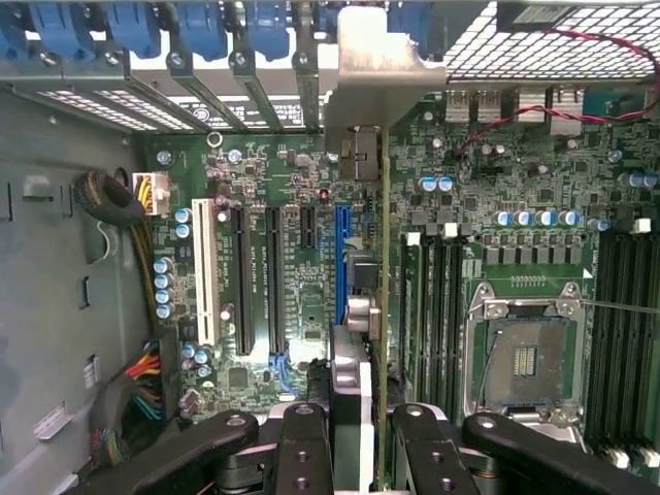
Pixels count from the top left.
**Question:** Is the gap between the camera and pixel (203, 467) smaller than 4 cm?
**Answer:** no

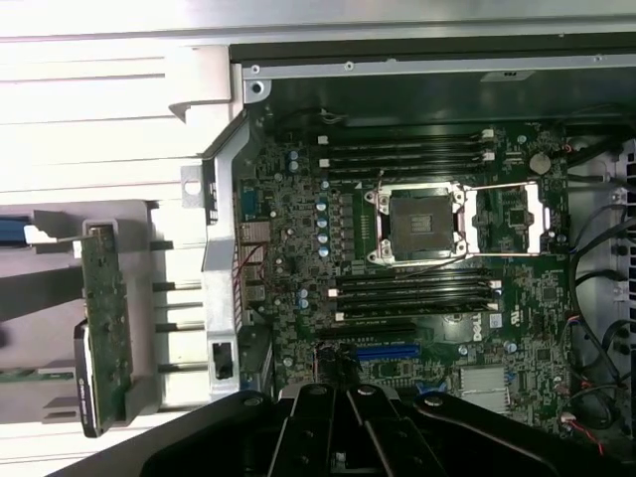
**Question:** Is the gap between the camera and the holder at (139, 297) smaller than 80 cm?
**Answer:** yes

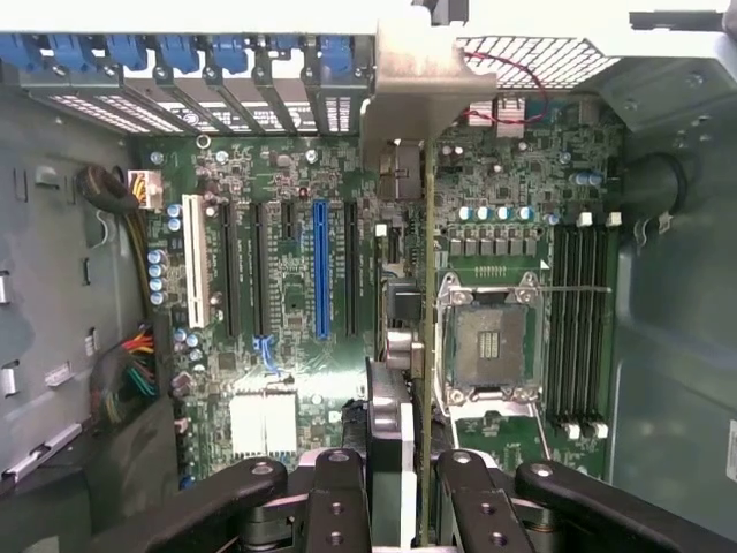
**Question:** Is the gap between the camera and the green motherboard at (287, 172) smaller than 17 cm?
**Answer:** no

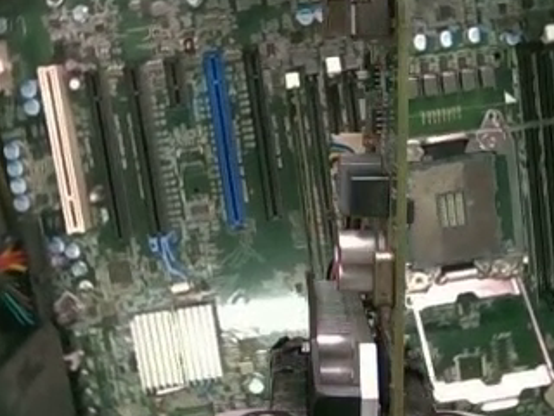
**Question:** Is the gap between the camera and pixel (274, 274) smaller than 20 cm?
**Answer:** no

